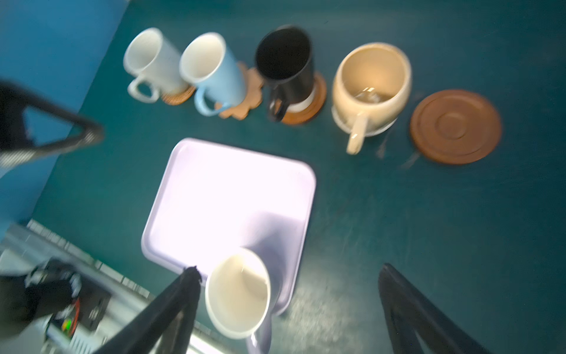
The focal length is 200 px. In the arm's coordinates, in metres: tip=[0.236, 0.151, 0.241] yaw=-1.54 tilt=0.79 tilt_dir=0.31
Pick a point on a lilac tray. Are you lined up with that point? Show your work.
Lilac tray: at (234, 197)
Where the gripper would land if lowered vertically: (323, 241)
Error right in the picture ≈ -0.158 m
Error up in the picture ≈ 0.071 m
Picture right, in the arm's axes = (cos(yaw), sin(yaw)) = (cos(-1.54), sin(-1.54)) = (0.031, -1.000)
Picture up, in the arm's axes = (-sin(yaw), cos(yaw)) = (1.000, 0.031)
Move = error right × picture right + error up × picture up = -0.158 × (0.031, -1.000) + 0.071 × (1.000, 0.031) = (0.066, 0.160) m
New position = tip + move = (0.236, 0.151) + (0.066, 0.160) = (0.302, 0.311) m
Distance to move = √(0.066² + 0.160²) = 0.173 m
Lined up (within 0.02 m)? 0.173 ≥ 0.02, so no
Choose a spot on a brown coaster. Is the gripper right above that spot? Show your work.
Brown coaster: at (455, 119)
Where the gripper would land if lowered vertically: (323, 241)
Error right in the picture ≈ 0.204 m
Error up in the picture ≈ 0.161 m
Picture right, in the arm's axes = (cos(yaw), sin(yaw)) = (cos(-1.54), sin(-1.54)) = (0.031, -1.000)
Picture up, in the arm's axes = (-sin(yaw), cos(yaw)) = (1.000, 0.031)
Move = error right × picture right + error up × picture up = 0.204 × (0.031, -1.000) + 0.161 × (1.000, 0.031) = (0.167, -0.199) m
New position = tip + move = (0.236, 0.151) + (0.167, -0.199) = (0.403, -0.048) m
Distance to move = √(0.167² + (-0.199)²) = 0.260 m
Lined up (within 0.02 m)? 0.260 ≥ 0.02, so no
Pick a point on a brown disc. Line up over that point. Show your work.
Brown disc: at (299, 117)
Where the gripper would land if lowered vertically: (323, 241)
Error right in the picture ≈ -0.030 m
Error up in the picture ≈ 0.201 m
Picture right, in the arm's axes = (cos(yaw), sin(yaw)) = (cos(-1.54), sin(-1.54)) = (0.031, -1.000)
Picture up, in the arm's axes = (-sin(yaw), cos(yaw)) = (1.000, 0.031)
Move = error right × picture right + error up × picture up = -0.030 × (0.031, -1.000) + 0.201 × (1.000, 0.031) = (0.200, 0.036) m
New position = tip + move = (0.236, 0.151) + (0.200, 0.036) = (0.436, 0.187) m
Distance to move = √(0.200² + 0.036²) = 0.203 m
Already lined up (within 0.02 m)? 0.203 ≥ 0.02, so no
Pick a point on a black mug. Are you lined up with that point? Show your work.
Black mug: at (284, 53)
Where the gripper would land if lowered vertically: (323, 241)
Error right in the picture ≈ -0.039 m
Error up in the picture ≈ 0.270 m
Picture right, in the arm's axes = (cos(yaw), sin(yaw)) = (cos(-1.54), sin(-1.54)) = (0.031, -1.000)
Picture up, in the arm's axes = (-sin(yaw), cos(yaw)) = (1.000, 0.031)
Move = error right × picture right + error up × picture up = -0.039 × (0.031, -1.000) + 0.270 × (1.000, 0.031) = (0.269, 0.047) m
New position = tip + move = (0.236, 0.151) + (0.269, 0.047) = (0.505, 0.198) m
Distance to move = √(0.269² + 0.047²) = 0.273 m
Lined up (within 0.02 m)? 0.273 ≥ 0.02, so no
